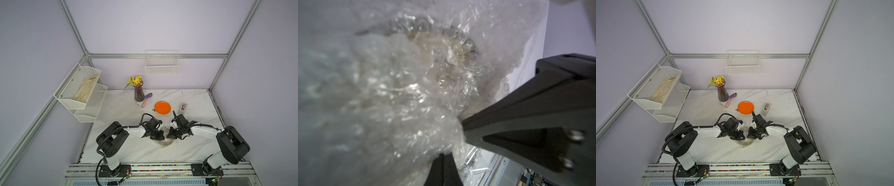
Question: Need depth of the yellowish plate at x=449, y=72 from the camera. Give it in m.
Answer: Its depth is about 0.085 meters.

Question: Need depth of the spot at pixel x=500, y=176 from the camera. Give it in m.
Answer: Its depth is about 0.269 meters.

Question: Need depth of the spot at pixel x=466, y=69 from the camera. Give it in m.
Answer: Its depth is about 0.098 meters.

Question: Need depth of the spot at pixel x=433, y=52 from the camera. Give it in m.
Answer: Its depth is about 0.071 meters.

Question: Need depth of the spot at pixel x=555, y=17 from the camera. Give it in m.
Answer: Its depth is about 0.364 meters.

